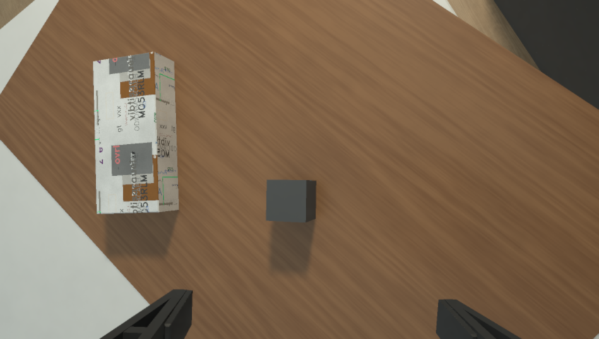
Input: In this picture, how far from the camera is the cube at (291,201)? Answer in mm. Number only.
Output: 338
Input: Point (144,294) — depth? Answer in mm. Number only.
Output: 416
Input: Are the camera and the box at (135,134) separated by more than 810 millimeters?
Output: no
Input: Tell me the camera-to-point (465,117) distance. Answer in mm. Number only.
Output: 334
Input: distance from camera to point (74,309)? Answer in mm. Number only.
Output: 442
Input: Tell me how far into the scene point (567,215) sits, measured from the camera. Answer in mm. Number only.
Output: 312
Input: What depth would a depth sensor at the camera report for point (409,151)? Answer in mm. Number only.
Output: 346
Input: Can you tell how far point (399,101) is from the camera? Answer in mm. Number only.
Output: 350
